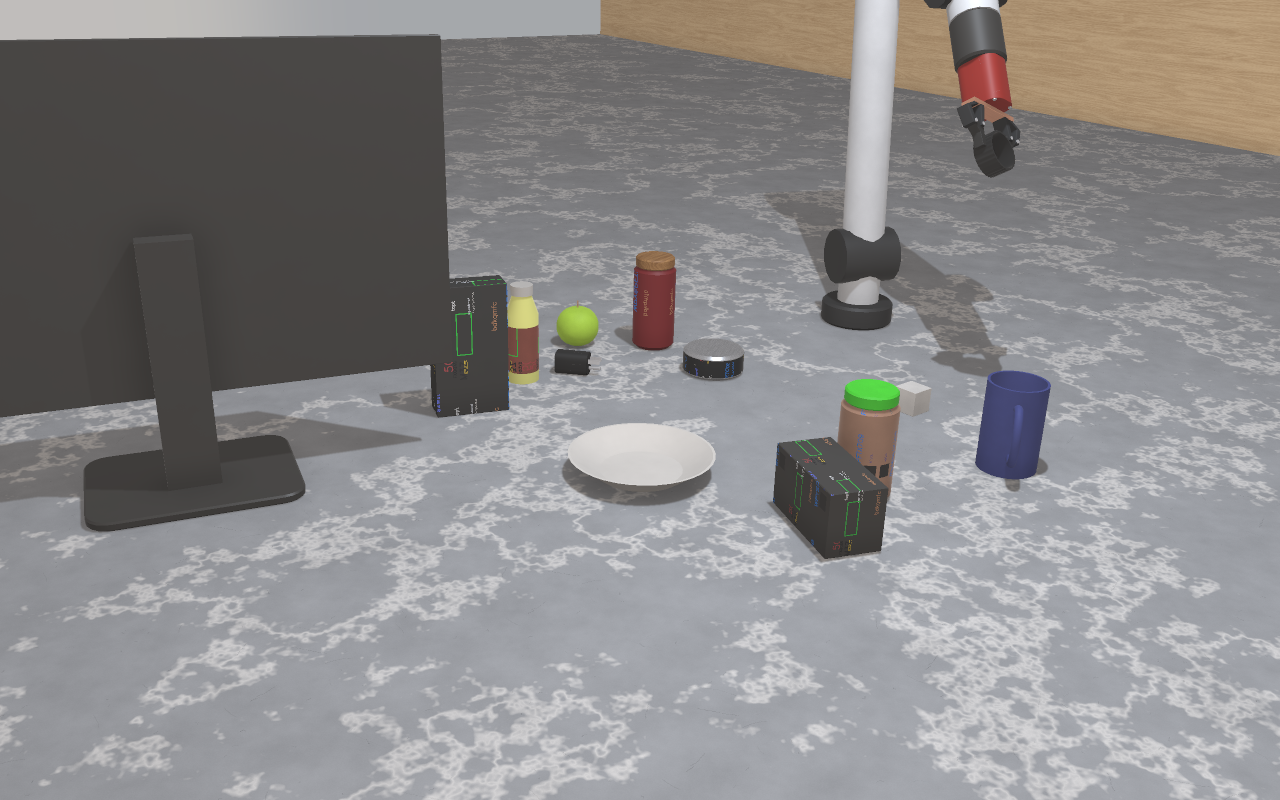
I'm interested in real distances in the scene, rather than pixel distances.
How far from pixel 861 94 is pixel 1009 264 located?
0.63 metres

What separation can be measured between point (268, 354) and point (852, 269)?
0.91 meters

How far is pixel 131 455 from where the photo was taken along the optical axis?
52.66 inches

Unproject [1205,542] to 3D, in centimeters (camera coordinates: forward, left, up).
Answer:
(123.5, -59.1, -14.9)

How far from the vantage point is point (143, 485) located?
4.166ft

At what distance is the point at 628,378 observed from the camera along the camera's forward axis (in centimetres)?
162.7

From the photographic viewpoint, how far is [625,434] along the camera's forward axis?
1.41 metres

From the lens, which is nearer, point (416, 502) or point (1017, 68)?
point (416, 502)

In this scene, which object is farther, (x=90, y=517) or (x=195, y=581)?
(x=90, y=517)

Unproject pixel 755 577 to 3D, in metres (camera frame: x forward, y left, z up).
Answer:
(1.145, -0.112, -0.172)

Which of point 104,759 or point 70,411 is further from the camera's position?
point 70,411

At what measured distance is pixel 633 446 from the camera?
1402 mm

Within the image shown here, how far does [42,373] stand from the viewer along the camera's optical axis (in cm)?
119.0

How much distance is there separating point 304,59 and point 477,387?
463 mm

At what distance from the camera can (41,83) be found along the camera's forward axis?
3.605 feet

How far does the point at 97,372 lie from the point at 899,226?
1.71 metres

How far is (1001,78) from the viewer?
1.48 meters

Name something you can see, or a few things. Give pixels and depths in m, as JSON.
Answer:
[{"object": "box", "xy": [474, 350], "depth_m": 1.467}]
